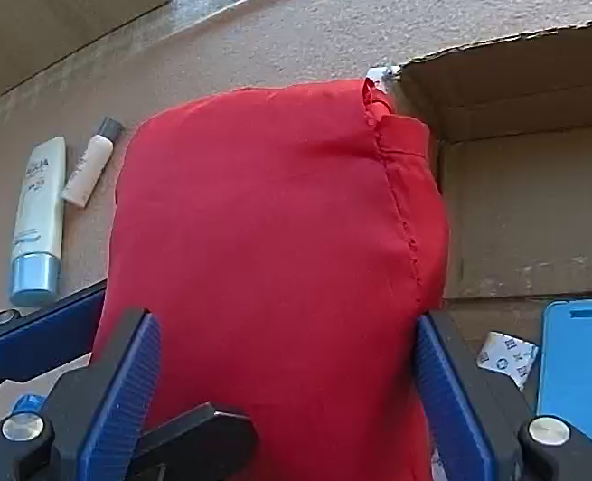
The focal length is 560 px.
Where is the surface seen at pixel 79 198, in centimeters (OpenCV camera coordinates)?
(-16.0, -2.9, 39.2)

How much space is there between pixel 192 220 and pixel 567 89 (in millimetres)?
177

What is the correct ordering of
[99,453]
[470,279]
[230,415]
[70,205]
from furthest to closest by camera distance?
1. [70,205]
2. [470,279]
3. [230,415]
4. [99,453]

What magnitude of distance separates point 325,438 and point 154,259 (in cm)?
5.9

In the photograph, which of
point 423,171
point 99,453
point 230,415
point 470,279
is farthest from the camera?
point 470,279

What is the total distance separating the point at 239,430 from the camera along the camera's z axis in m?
0.113

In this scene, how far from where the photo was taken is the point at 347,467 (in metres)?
0.120

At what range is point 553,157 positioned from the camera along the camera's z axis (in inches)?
9.33

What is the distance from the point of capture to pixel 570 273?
0.218 meters

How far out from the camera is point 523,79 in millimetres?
217

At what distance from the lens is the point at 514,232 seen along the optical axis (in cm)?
23.6

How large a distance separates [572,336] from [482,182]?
0.085 m

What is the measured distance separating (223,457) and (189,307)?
3.5 cm

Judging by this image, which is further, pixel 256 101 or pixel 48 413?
pixel 256 101

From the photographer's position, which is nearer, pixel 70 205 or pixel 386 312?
pixel 386 312

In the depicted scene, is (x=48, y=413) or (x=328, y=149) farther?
(x=328, y=149)

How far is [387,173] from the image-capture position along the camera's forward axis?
0.125 metres

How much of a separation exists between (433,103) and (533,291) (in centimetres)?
9.5

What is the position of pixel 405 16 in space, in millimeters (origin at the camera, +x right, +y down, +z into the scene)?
(68, -135, 315)

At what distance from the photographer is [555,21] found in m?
0.263

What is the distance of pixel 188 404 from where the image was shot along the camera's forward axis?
12.4 cm

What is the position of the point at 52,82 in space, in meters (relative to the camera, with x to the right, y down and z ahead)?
(-0.246, -0.155, 0.508)

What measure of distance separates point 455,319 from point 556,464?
170mm
